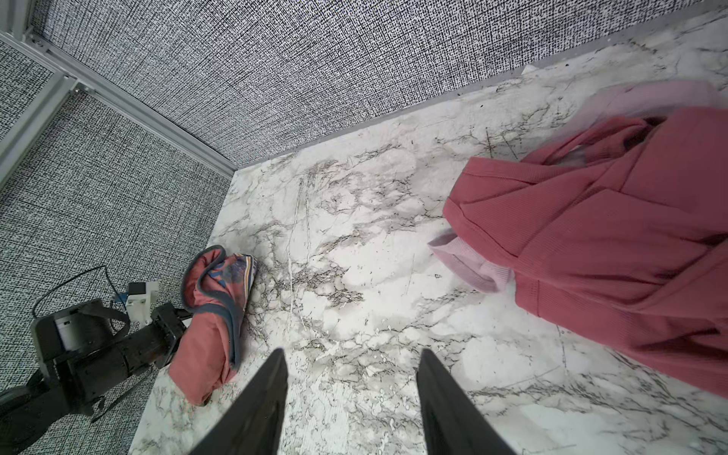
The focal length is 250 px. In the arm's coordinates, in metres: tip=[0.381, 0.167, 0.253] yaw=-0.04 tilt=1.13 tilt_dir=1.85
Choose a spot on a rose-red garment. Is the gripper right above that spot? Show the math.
Rose-red garment: pixel (607, 234)
Going straight down, the gripper lands at: (478, 378)
Error right in the picture: about 0.126 m
Error up in the picture: about 0.080 m
Picture right, in the arm's axes = (cos(yaw), sin(yaw)) = (cos(-0.04), sin(-0.04)) = (0.999, -0.040)
Picture up, in the arm's axes = (-sin(yaw), cos(yaw)) = (0.040, 0.999)
Move = error right * picture right + error up * picture up = 0.126 * (0.999, -0.040) + 0.080 * (0.040, 0.999) = (0.129, 0.075) m
Goal = tip + move = (0.381, 0.167) + (0.129, 0.075) = (0.510, 0.242) m
Distance to move = sqrt(0.129^2 + 0.075^2) = 0.149 m
Lined up (within 0.02 m)? 0.149 >= 0.02, so no
